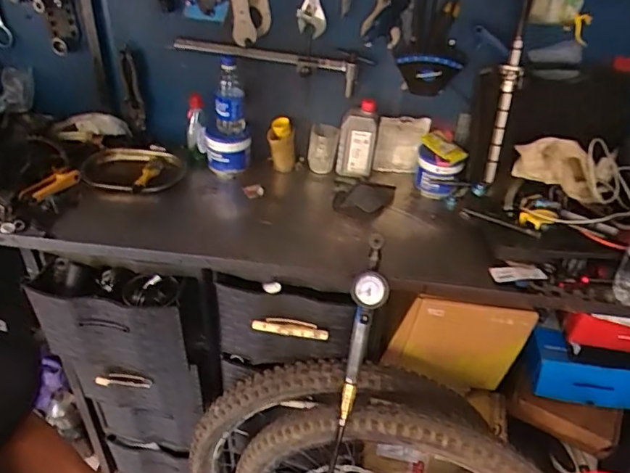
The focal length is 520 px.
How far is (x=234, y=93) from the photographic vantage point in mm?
1085

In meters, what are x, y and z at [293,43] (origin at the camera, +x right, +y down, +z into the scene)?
(-0.045, -0.398, 1.061)

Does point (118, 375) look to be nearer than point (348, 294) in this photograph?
No

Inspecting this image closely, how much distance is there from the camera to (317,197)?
3.769ft

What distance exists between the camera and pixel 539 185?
1.050 metres

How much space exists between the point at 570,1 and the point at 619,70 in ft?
1.209

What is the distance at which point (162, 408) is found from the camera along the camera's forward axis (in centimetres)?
119.2

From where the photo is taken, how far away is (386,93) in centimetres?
110.2

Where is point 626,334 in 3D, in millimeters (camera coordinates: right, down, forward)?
(598, 188, 991)

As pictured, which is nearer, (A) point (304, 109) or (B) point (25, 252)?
(B) point (25, 252)

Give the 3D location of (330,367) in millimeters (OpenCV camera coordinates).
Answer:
(30, 246, 968)

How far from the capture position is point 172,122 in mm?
1166

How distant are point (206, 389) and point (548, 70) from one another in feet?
3.177

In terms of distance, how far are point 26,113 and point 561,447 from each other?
4.673 ft

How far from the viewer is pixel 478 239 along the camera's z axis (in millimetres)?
1004

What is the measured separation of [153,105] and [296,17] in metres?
0.382

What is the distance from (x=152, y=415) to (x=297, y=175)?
26.04 inches

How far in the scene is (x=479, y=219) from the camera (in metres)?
1.019

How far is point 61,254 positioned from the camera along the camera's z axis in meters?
0.962

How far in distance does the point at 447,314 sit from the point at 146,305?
1.867 ft

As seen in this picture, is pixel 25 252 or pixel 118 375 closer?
pixel 25 252
